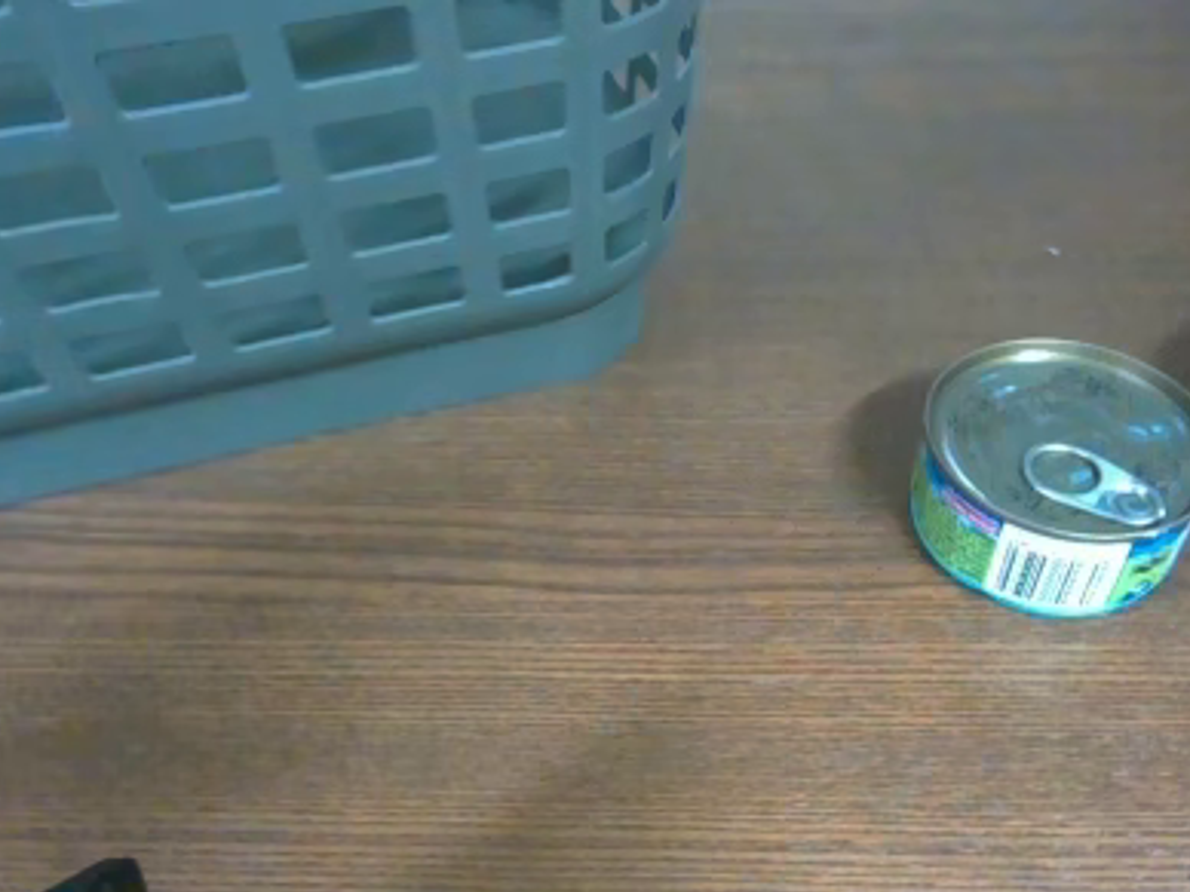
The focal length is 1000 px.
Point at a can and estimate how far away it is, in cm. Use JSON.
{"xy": [1071, 458], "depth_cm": 25.6}
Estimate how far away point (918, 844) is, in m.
0.224
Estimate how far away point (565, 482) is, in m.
0.297
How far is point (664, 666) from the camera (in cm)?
25.5
